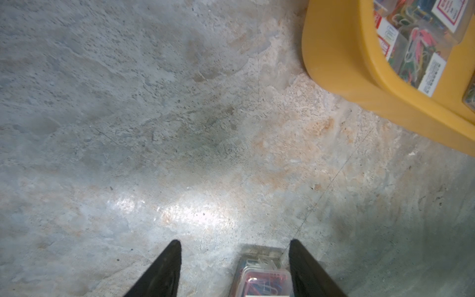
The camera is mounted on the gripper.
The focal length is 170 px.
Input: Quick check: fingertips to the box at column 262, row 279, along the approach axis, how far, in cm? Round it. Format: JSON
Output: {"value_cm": 3}
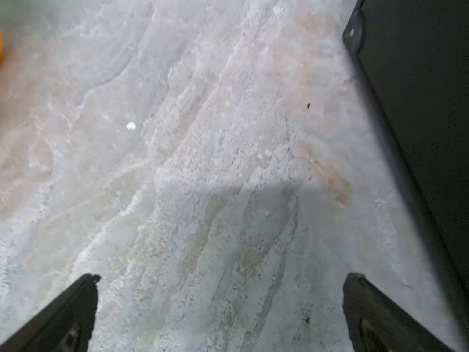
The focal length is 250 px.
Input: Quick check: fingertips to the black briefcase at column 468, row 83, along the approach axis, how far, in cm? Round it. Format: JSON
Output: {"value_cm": 8}
